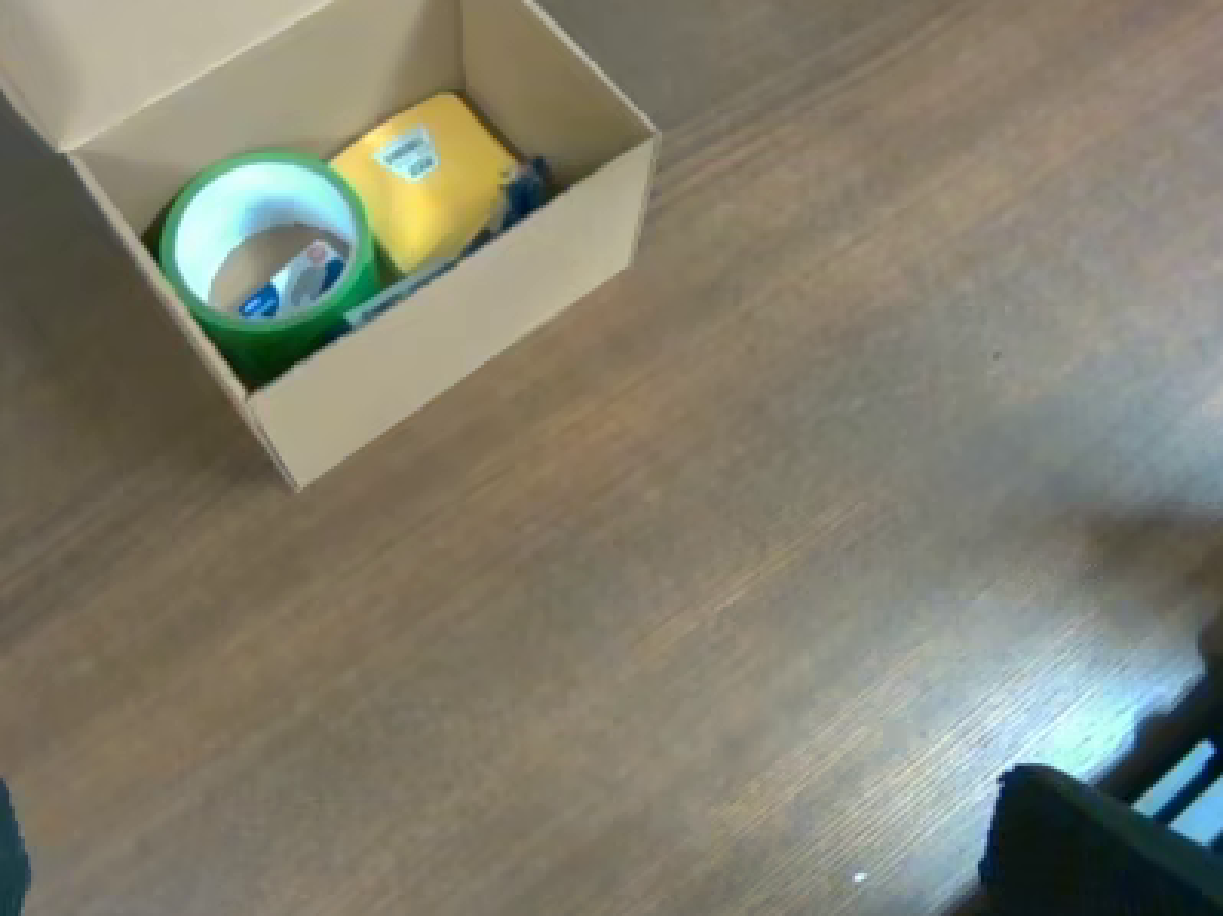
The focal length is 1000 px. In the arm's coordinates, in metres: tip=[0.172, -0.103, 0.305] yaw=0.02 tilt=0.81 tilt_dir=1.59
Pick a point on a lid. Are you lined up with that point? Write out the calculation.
Lid: at (102, 4)
Going straight down, the gripper lands at: (509, 827)
Offset right in the image ≈ -0.165 m
Offset up in the image ≈ 0.302 m
Image right, in the arm's axes = (cos(yaw), sin(yaw)) = (cos(0.02), sin(0.02)) = (1.000, 0.020)
Image up, in the arm's axes = (-sin(yaw), cos(yaw)) = (-0.020, 1.000)
Move = offset right · image right + offset up · image up = -0.165 · (1.000, 0.020) + 0.302 · (-0.020, 1.000) = (-0.171, 0.299) m
New position = tip + move = (0.172, -0.103) + (-0.171, 0.299) = (0.001, 0.196) m
Distance to move = √((-0.171)² + 0.299²) = 0.344 m
Lined up (within 0.02 m)? 0.344 ≥ 0.02, so no
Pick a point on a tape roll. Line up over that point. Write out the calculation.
Tape roll: at (265, 191)
Going straight down, the gripper lands at: (509, 827)
Offset right in the image ≈ -0.116 m
Offset up in the image ≈ 0.271 m
Image right, in the arm's axes = (cos(yaw), sin(yaw)) = (cos(0.02), sin(0.02)) = (1.000, 0.020)
Image up, in the arm's axes = (-sin(yaw), cos(yaw)) = (-0.020, 1.000)
Move = offset right · image right + offset up · image up = -0.116 · (1.000, 0.020) + 0.271 · (-0.020, 1.000) = (-0.121, 0.269) m
New position = tip + move = (0.172, -0.103) + (-0.121, 0.269) = (0.051, 0.166) m
Distance to move = √((-0.121)² + 0.269²) = 0.295 m
Lined up before the move (within 0.02 m)? 0.295 ≥ 0.02, so no
